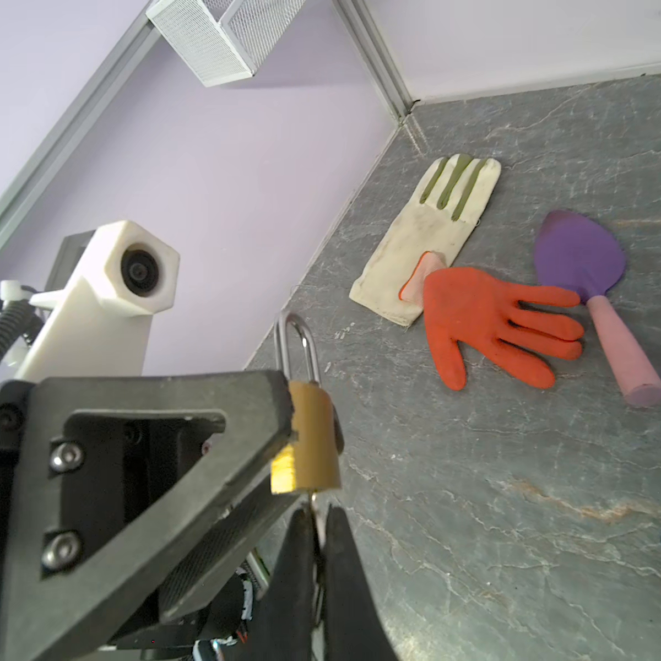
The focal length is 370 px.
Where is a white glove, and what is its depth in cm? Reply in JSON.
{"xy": [439, 216], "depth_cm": 52.1}
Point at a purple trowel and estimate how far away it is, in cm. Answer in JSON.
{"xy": [579, 258], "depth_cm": 37.8}
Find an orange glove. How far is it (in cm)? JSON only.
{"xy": [472, 310], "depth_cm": 41.1}
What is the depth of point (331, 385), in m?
0.516
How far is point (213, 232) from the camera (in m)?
0.608
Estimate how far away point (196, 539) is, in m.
0.089
